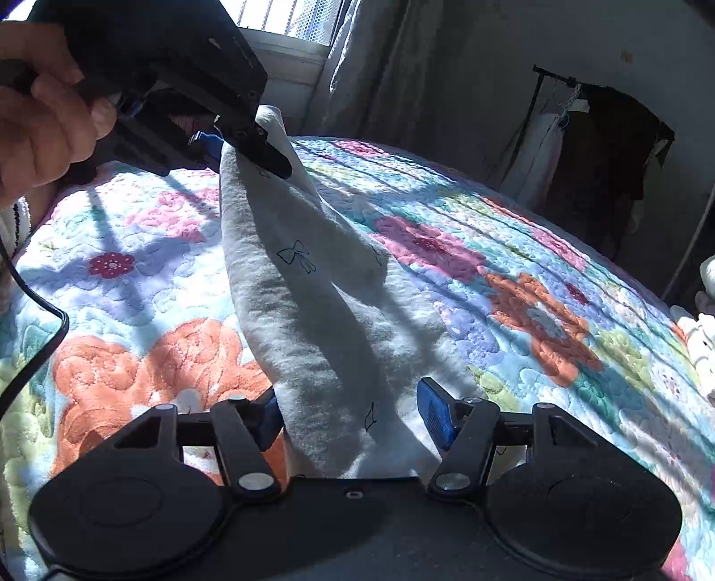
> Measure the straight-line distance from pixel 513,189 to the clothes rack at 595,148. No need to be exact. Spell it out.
thirty-six centimetres
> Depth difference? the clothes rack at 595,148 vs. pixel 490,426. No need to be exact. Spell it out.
seventy-four centimetres
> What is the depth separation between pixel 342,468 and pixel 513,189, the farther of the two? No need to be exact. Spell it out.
ninety-five centimetres
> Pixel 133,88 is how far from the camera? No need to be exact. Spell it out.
eleven centimetres
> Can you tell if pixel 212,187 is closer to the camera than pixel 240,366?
no
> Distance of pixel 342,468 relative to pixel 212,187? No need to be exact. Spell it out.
forty-three centimetres
